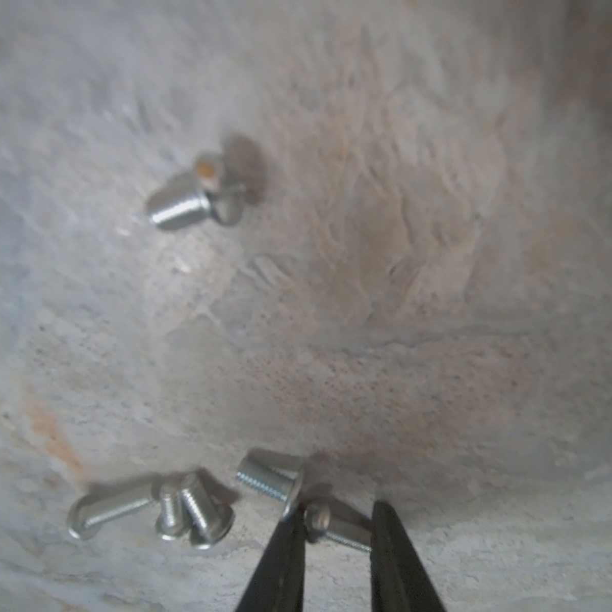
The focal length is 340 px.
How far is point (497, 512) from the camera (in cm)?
9.5
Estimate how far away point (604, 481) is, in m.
0.087
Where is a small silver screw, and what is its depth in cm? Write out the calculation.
Pixel: (92, 513)
Opposite edges: (67, 528), (151, 483)
Apparent size = √((151 − 67)² + (528 − 483)²) = 95 px
Actual size ≈ 2.3 cm
Distance from the camera = focal length × actual size / apparent size = 340 × 2.3 / 95 = 8.2 cm
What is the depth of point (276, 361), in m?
0.069
